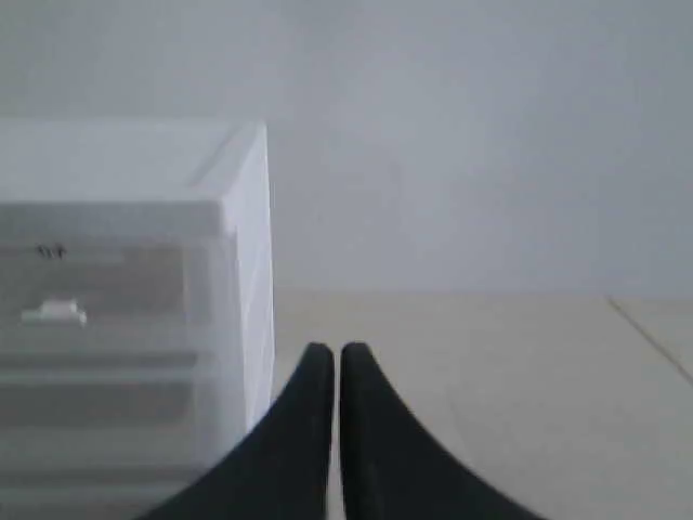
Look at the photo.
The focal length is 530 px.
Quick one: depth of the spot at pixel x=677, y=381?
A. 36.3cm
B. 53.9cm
B
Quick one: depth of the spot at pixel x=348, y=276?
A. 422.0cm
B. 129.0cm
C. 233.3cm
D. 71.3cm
D
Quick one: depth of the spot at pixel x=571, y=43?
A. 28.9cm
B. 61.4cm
B
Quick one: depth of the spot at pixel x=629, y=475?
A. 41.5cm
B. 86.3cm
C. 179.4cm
A
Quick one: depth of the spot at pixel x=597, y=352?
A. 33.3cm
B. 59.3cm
B
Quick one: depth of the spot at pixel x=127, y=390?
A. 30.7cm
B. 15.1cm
A
